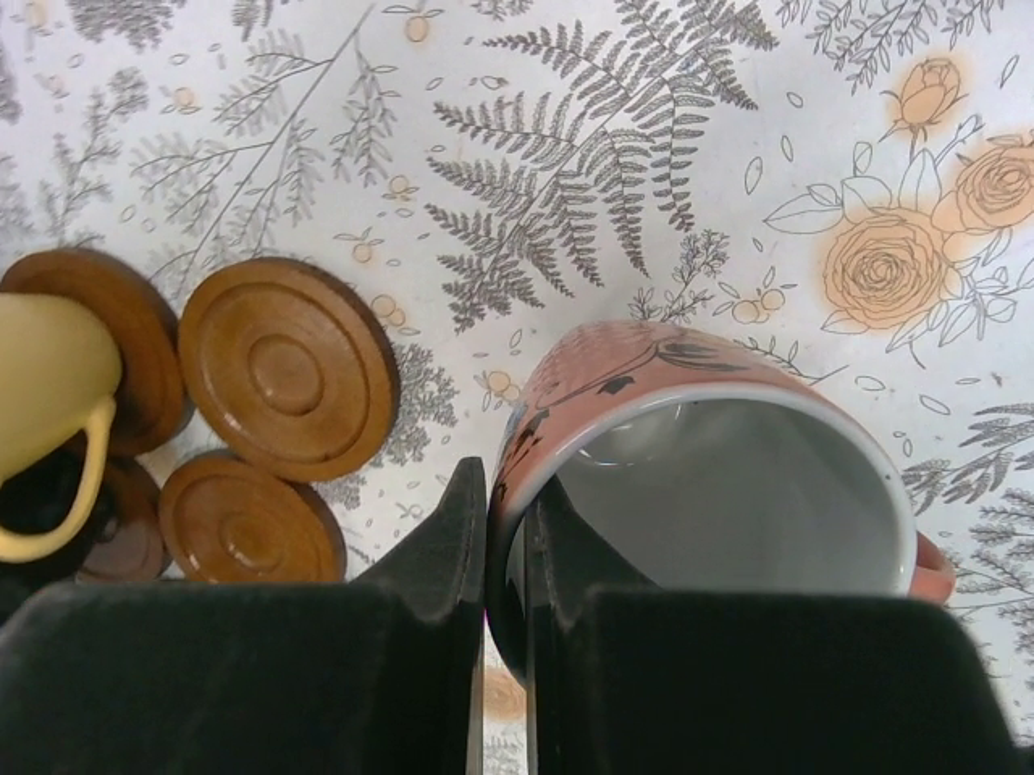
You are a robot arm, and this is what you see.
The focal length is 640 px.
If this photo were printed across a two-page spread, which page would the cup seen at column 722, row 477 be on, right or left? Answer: right
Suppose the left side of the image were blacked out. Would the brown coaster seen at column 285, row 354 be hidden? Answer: yes
